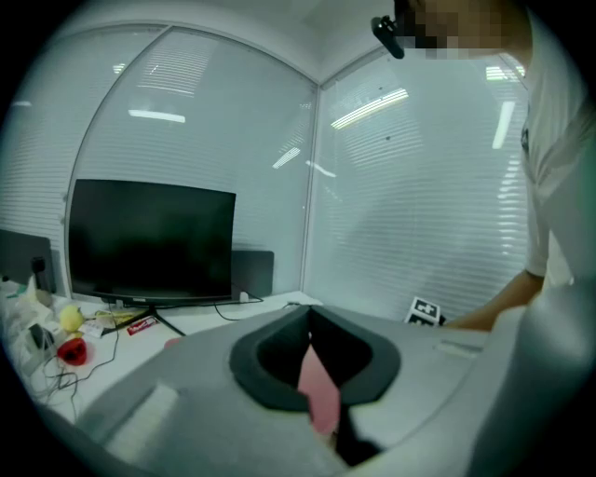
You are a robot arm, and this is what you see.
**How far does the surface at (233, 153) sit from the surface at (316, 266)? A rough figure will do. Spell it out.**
Thirty inches.

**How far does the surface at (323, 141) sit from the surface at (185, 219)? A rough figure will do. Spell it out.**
Thirty-five inches.

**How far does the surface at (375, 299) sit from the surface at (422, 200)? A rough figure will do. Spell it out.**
Seventeen inches.

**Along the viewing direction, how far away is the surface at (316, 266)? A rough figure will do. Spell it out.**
Thirty-two inches.

